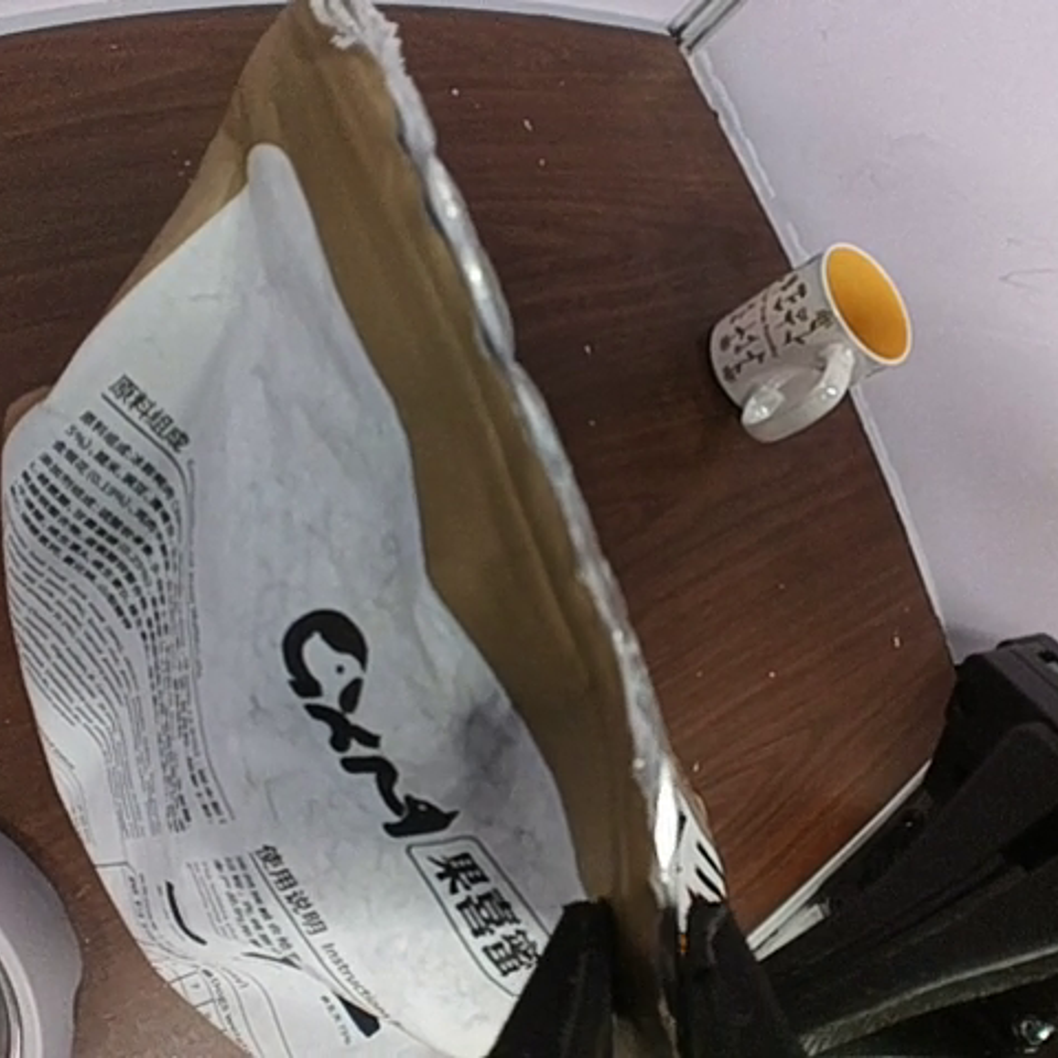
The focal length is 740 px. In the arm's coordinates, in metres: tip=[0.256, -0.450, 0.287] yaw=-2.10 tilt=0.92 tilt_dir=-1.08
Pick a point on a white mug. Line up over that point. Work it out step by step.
White mug: at (827, 325)
Spot straight below the gripper: (310, 813)
Offset right in the image ~ 0.235 m
Offset up in the image ~ 0.286 m
Image right, in the arm's axes = (cos(yaw), sin(yaw)) = (cos(-2.10), sin(-2.10)) = (-0.505, -0.863)
Image up, in the arm's axes = (-sin(yaw), cos(yaw)) = (0.863, -0.505)
Move = offset right * image right + offset up * image up = 0.235 * (-0.505, -0.863) + 0.286 * (0.863, -0.505) = (0.128, -0.347) m
Goal = tip + move = (0.256, -0.450) + (0.128, -0.347) = (0.384, -0.797) m
Length of the move = sqrt(0.128**2 + (-0.347)**2) = 0.370 m
Lined up before the move (within 0.02 m)? 0.370 >= 0.02, so no
